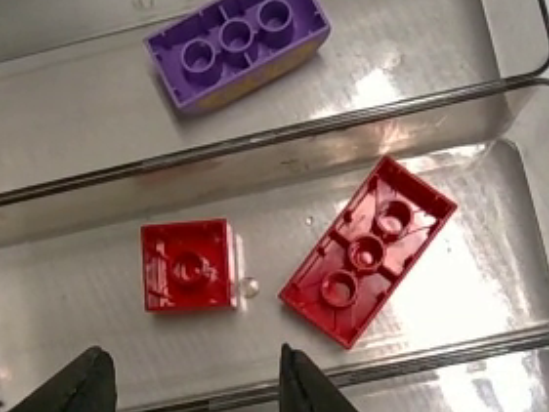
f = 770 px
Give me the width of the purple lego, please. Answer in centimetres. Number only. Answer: 3.7
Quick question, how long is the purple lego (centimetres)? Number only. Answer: 6.5
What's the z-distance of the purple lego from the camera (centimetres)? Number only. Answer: 29.6
